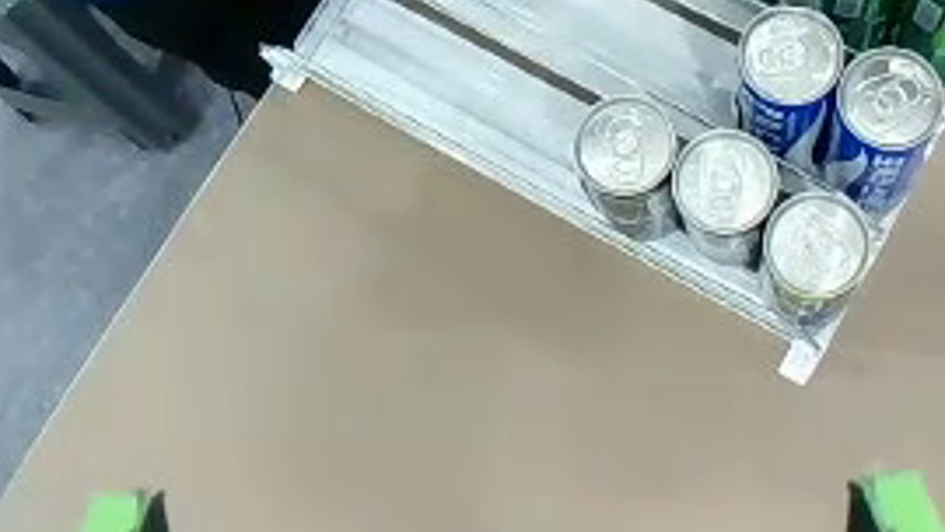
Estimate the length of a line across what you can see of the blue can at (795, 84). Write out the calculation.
Actual size ≈ 4.6 cm
Edge pixels: (742, 68), (832, 95)
Size in the image = √((832 − 742)² + (95 − 68)²) = 94 px
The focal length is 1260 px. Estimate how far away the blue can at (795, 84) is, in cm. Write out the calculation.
Depth = focal length × actual size ÷ size in the image = 1260 × 4.6 ÷ 94 = 61.7 cm
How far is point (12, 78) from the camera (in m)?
1.765
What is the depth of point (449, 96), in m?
0.768
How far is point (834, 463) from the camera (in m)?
0.673
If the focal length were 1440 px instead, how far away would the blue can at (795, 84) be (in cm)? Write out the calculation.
Depth = focal length × actual size ÷ size in the image = 1440 × 4.6 ÷ 94 = 70.5 cm
